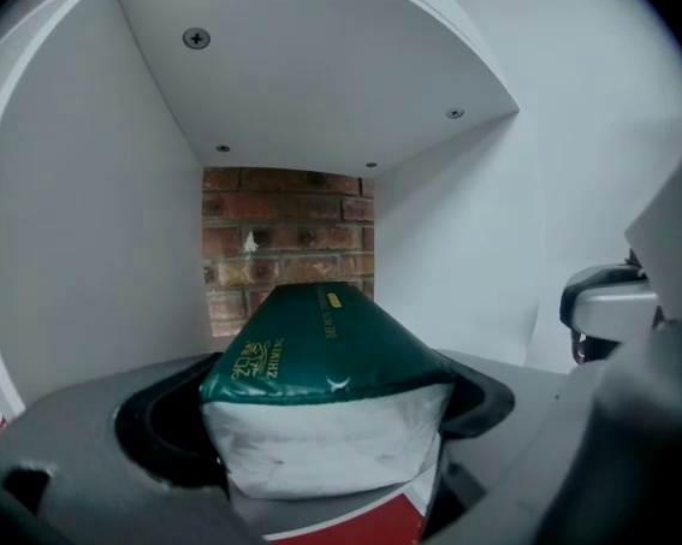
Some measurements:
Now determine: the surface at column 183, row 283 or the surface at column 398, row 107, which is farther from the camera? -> The surface at column 183, row 283
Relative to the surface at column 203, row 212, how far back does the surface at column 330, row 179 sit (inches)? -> ~3.5 in
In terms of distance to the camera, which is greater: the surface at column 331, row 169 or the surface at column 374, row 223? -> The surface at column 374, row 223
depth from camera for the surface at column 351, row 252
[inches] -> ~15.0 in
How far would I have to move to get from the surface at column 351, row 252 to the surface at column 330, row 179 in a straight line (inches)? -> ~6.1 in
